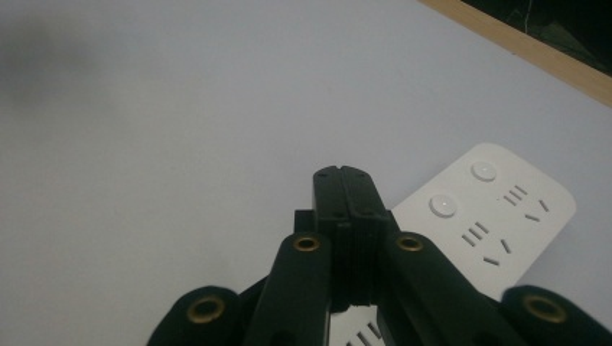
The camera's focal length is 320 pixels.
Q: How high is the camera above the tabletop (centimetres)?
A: 18.1 cm.
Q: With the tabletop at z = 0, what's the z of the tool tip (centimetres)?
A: 8.8 cm.
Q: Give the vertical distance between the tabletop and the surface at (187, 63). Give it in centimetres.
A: 0.0 cm.
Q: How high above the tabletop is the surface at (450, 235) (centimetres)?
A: 3.2 cm.
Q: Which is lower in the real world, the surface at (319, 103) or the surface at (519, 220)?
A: The surface at (319, 103).
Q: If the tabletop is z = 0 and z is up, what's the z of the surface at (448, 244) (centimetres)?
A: 3.1 cm.
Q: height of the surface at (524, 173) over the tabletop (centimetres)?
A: 3.2 cm.
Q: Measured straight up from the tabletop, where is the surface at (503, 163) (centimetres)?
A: 3.1 cm.
